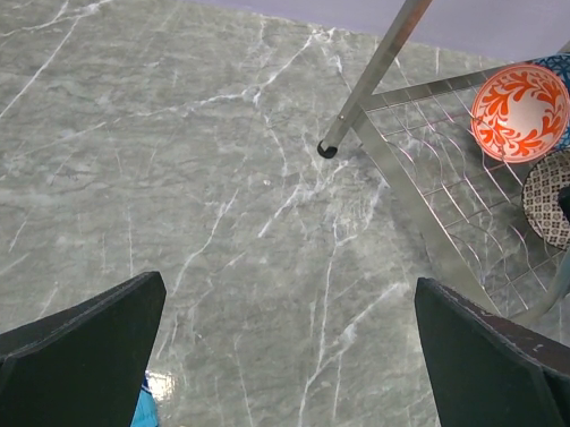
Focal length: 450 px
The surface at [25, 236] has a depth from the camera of 38.9 cm.
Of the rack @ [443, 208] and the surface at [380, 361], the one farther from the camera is the rack @ [443, 208].
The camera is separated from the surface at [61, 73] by 48.1 cm.
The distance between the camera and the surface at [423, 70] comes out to 65.5 cm.
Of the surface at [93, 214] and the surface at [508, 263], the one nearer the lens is the surface at [93, 214].
